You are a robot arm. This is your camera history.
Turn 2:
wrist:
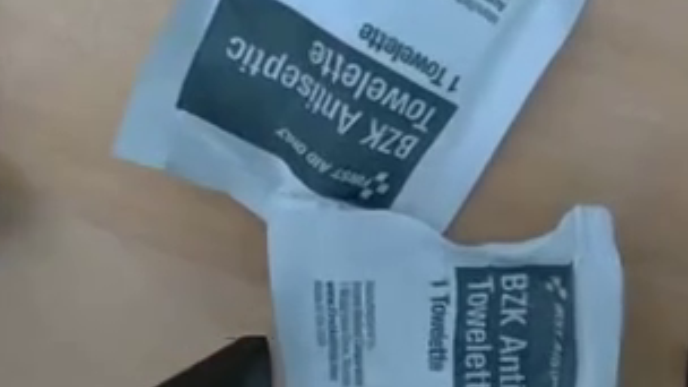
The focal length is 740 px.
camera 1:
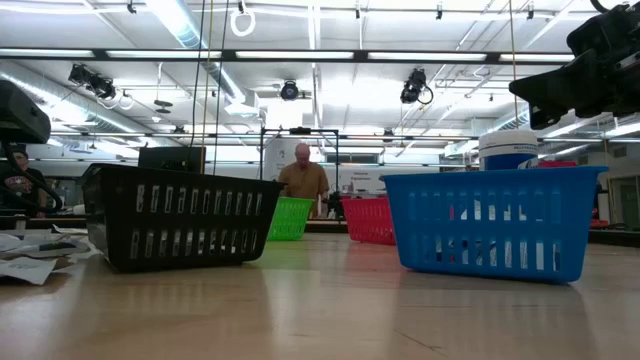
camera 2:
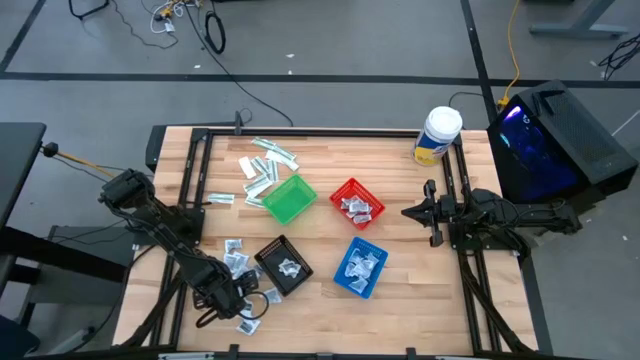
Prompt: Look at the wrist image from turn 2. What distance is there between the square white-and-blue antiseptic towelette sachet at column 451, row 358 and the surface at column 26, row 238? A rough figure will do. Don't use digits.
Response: Seven centimetres.

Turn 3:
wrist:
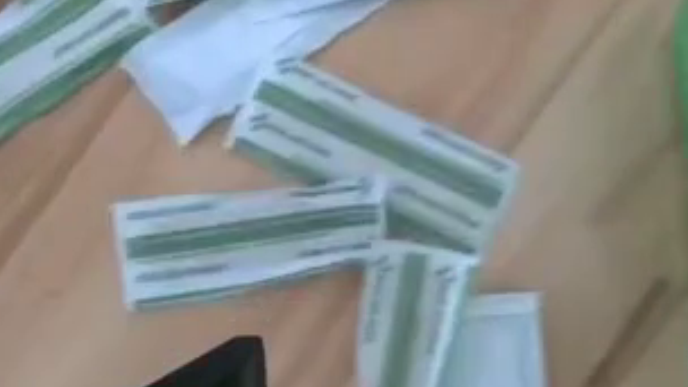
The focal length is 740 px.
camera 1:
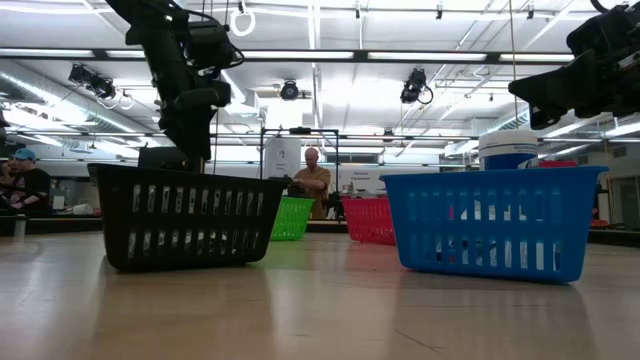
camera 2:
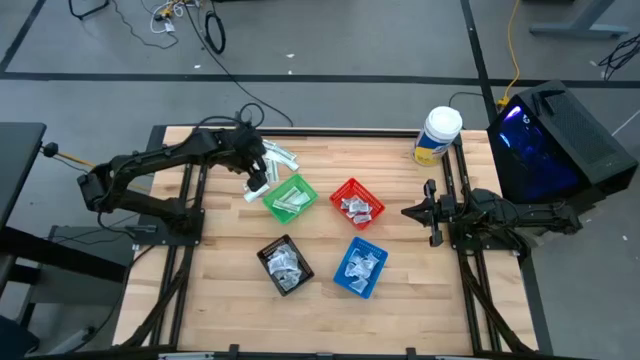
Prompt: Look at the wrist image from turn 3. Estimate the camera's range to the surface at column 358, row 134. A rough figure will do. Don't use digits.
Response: Twenty-three centimetres.

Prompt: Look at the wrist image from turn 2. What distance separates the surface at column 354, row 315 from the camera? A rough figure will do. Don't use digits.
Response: Eleven centimetres.

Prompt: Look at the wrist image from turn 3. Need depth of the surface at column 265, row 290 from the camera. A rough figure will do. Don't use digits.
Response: Twenty-three centimetres.

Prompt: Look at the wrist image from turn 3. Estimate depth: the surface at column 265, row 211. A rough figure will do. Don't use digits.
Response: Twenty-three centimetres.

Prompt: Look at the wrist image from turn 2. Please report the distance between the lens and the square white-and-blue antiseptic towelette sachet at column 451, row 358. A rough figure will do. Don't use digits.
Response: Eleven centimetres.

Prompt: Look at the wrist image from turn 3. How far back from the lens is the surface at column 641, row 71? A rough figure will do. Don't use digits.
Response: Twenty-two centimetres.

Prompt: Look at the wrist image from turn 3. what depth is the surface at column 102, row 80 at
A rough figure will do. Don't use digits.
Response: Twenty-four centimetres.

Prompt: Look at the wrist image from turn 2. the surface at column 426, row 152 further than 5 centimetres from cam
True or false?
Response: True.

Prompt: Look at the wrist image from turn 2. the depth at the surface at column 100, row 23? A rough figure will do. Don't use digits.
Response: Eleven centimetres.

